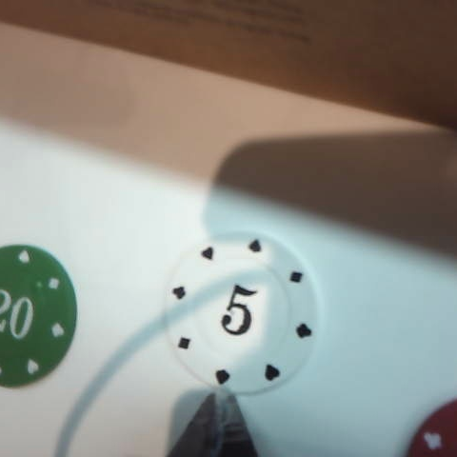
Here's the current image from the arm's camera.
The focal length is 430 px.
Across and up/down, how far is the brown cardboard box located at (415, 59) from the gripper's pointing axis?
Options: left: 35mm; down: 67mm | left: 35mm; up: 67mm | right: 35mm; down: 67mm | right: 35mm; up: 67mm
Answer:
right: 35mm; up: 67mm
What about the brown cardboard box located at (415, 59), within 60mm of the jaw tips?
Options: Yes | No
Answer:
No
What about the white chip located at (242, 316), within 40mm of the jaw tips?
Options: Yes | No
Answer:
Yes
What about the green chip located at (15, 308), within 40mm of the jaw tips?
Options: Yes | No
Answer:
No
